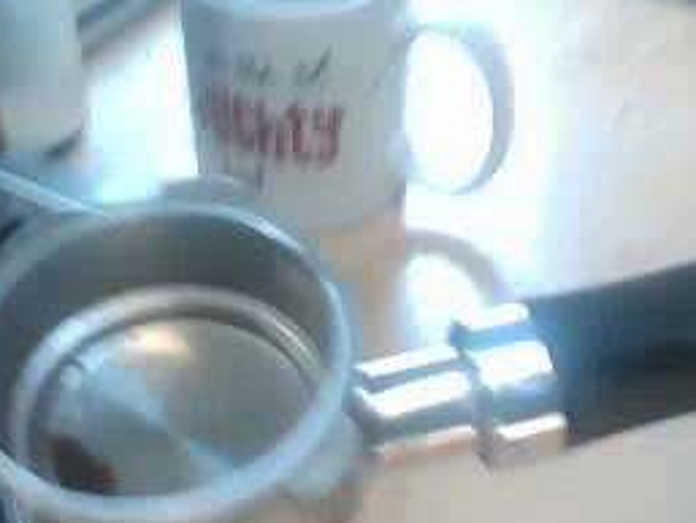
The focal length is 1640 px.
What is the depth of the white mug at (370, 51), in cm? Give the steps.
Physical span ≈ 10.6 cm
Opposite edges: (192, 76), (492, 35)
Span in the image = √((492 - 192)² + (76 - 35)²) = 303 px
Distance from the camera = focal length × physical span / span in the image = 1640 × 10.6 / 303 = 57.4 cm
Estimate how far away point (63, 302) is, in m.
0.287
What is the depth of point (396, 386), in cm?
26.6
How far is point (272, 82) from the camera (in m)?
0.558
